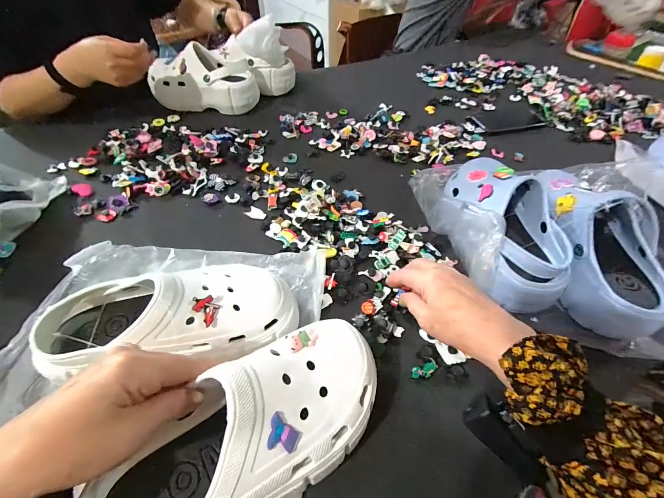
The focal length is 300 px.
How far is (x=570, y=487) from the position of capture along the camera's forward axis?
0.731 feet

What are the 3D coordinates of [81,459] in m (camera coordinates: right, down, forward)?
(-0.142, 0.119, 0.169)

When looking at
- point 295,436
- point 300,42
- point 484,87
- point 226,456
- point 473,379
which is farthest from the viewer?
point 300,42

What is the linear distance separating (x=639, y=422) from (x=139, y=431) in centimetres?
35.4

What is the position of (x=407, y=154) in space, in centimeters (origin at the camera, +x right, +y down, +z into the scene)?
(15.3, -19.2, 60.9)

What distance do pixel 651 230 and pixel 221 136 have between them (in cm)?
69.1

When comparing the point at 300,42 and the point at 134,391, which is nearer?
the point at 134,391

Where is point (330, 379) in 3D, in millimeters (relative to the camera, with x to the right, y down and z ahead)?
(-1, 112, 258)

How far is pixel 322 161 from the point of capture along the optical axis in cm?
59.9

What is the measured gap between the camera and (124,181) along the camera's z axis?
1.725 ft

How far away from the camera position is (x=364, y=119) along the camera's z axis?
688mm

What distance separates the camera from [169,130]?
2.131 ft

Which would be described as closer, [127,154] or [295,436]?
[295,436]

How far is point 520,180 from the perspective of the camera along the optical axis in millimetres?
392

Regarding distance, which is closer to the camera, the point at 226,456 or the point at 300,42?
the point at 226,456

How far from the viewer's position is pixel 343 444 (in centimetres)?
24.8

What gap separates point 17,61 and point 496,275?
1009 millimetres

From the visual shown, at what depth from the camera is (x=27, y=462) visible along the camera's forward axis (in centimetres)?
15.9

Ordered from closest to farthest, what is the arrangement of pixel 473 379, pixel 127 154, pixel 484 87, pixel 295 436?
1. pixel 295 436
2. pixel 473 379
3. pixel 127 154
4. pixel 484 87

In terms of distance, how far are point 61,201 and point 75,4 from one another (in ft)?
1.84

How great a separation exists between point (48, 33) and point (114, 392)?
91.5cm

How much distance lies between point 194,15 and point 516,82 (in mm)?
959

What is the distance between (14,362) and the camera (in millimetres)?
311
